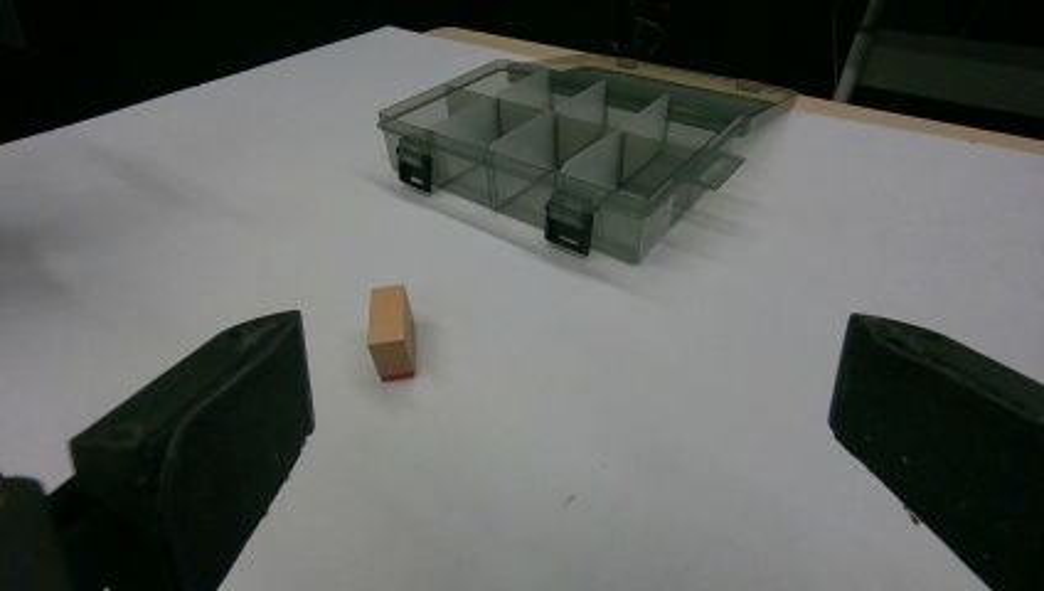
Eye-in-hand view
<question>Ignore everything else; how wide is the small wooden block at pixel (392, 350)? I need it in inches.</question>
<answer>About 0.7 in.</answer>
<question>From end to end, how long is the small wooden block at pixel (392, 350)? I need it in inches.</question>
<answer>About 1.6 in.</answer>
